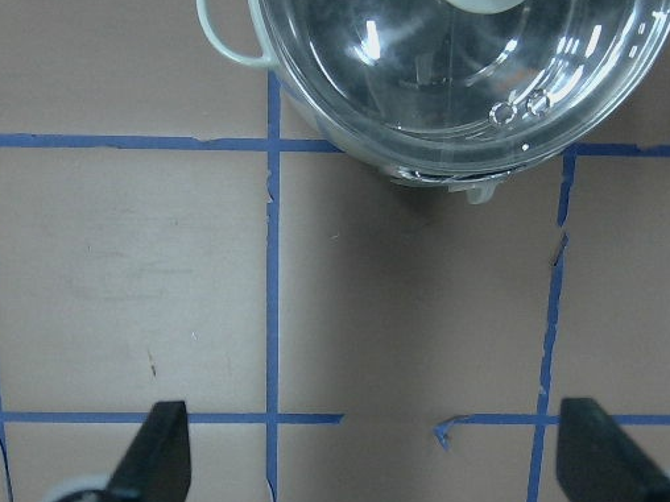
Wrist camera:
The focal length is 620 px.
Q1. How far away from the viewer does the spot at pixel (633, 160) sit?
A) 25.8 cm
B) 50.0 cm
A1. B

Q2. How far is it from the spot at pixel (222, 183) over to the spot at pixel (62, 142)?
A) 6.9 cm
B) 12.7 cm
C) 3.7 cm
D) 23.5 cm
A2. B

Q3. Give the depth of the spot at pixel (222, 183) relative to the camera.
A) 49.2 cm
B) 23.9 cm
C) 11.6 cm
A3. A

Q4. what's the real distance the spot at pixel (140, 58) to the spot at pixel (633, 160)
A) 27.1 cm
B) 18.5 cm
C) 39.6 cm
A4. C

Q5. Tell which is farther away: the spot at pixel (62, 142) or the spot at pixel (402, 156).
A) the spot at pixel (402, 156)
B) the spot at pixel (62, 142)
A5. B

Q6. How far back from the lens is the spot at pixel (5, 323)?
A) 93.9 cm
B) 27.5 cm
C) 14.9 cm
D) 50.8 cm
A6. D

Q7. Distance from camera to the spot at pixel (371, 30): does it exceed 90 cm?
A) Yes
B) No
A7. B

